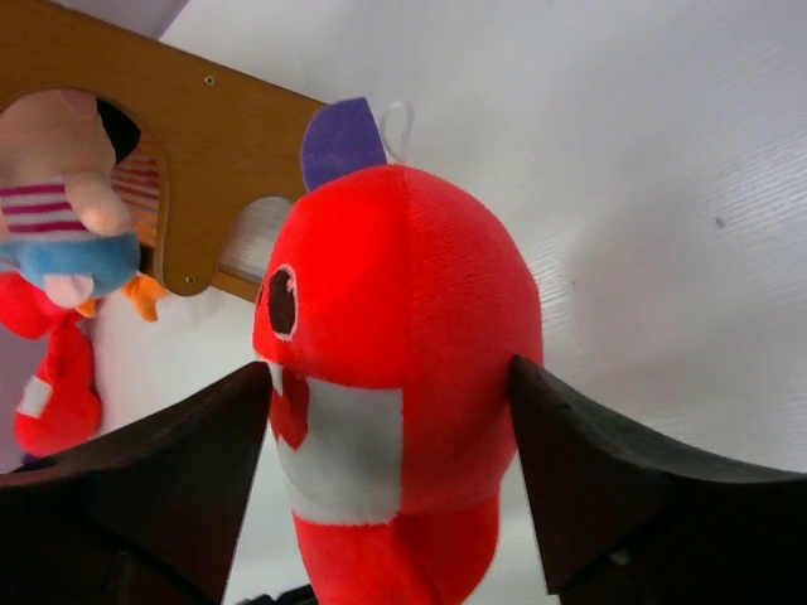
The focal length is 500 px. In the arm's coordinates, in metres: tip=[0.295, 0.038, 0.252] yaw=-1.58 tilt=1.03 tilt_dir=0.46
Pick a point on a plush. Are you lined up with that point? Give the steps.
Plush: at (396, 309)
Where the gripper would land if lowered vertically: (388, 370)
Offset right in the image ≈ 0.019 m
Offset up in the image ≈ 0.018 m
Image right, in the arm's axes = (cos(yaw), sin(yaw)) = (cos(-1.58), sin(-1.58)) = (-0.009, -1.000)
Image up, in the arm's axes = (-sin(yaw), cos(yaw)) = (1.000, -0.009)
Move = offset right · image right + offset up · image up = 0.019 · (-0.009, -1.000) + 0.018 · (1.000, -0.009) = (0.018, -0.019) m
New position = tip + move = (0.295, 0.038) + (0.018, -0.019) = (0.313, 0.019) m
Length of the move = √(0.018² + (-0.019)²) = 0.026 m
Lined up (within 0.02 m)? 0.026 ≥ 0.02, so no
